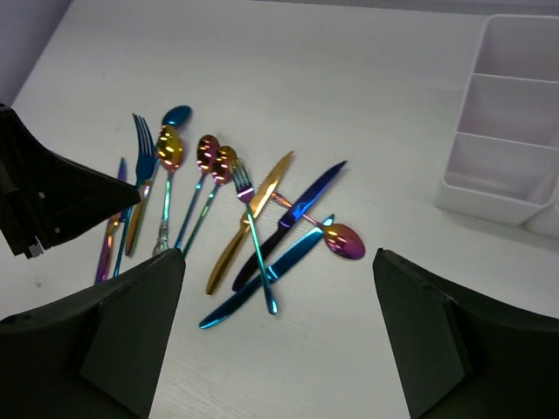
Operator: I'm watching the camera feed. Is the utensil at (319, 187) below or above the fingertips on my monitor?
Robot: Above.
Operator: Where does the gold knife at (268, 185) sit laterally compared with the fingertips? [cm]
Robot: Left 1.2 centimetres.
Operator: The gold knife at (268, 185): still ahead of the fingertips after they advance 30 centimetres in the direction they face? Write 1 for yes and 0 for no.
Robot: 0
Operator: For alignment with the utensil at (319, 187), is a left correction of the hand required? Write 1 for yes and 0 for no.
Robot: 0
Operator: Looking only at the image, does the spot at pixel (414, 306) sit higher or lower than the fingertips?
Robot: Lower.
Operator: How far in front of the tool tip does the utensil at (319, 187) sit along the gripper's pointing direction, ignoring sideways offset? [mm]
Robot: 224 millimetres.
